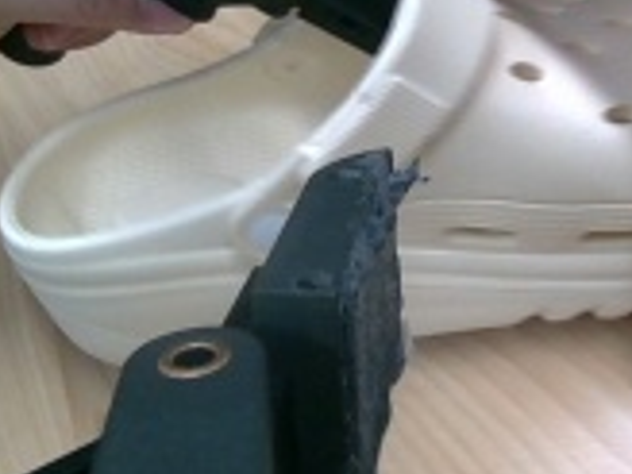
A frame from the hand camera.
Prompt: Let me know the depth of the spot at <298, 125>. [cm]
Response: approx. 27.1cm

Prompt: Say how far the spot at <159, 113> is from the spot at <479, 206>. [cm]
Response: approx. 11.5cm

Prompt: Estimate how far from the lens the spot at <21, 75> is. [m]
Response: approx. 0.442m

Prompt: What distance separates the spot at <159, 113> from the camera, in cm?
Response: approx. 28.2cm

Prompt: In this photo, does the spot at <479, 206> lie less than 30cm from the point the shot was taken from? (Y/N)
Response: Y

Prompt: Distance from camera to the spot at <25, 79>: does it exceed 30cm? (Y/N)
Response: Y

